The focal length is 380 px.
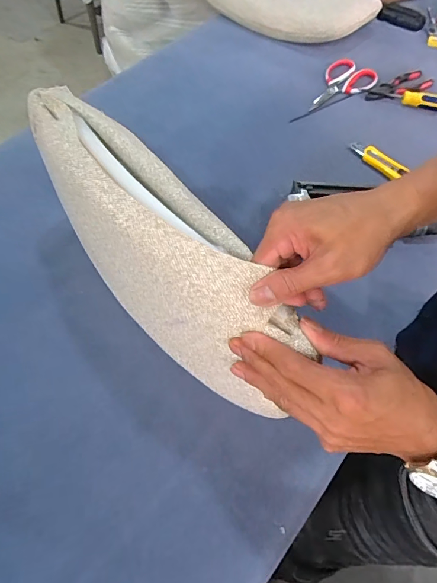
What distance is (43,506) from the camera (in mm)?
403

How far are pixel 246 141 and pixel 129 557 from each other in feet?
2.19

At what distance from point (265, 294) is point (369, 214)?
3.57 inches

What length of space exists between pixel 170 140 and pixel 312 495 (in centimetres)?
61.4

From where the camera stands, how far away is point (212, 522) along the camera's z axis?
1.328 feet

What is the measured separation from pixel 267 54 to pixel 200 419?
0.83 m

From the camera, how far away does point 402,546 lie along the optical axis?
0.44m

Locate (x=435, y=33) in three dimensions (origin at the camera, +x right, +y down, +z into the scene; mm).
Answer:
(508, -604, 897)

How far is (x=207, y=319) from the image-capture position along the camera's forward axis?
1.048 ft

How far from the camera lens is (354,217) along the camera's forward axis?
0.26 meters

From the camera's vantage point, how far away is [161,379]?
47.4 centimetres

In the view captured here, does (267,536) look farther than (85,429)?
No

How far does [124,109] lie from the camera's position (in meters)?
0.73

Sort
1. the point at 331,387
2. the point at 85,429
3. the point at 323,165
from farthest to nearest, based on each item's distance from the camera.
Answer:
the point at 323,165
the point at 85,429
the point at 331,387

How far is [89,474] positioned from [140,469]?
0.06 metres

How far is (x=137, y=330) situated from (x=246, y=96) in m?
0.57

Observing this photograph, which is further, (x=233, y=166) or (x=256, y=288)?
(x=233, y=166)

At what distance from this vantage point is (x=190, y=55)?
0.87 metres

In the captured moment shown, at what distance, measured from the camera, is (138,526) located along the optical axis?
0.40 metres

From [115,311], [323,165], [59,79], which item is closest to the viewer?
[115,311]

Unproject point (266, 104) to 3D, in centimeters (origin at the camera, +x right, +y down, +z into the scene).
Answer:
(9.7, -38.1, 78.3)

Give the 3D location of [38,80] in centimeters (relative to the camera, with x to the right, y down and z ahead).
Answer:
(-109.7, -128.5, 233.3)

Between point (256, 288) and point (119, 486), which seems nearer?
point (256, 288)
